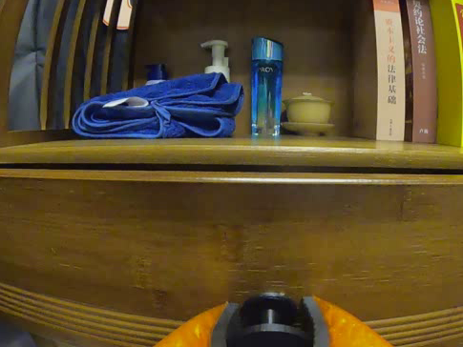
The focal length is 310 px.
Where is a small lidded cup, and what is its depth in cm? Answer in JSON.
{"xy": [307, 112], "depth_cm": 50.1}
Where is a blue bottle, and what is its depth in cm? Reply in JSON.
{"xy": [266, 86], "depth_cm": 52.2}
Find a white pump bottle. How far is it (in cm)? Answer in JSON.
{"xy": [218, 56], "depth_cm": 52.8}
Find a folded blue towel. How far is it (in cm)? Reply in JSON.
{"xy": [158, 110], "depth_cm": 31.2}
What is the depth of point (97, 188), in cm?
14.8
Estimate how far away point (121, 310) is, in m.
0.163
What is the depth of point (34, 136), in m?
0.303
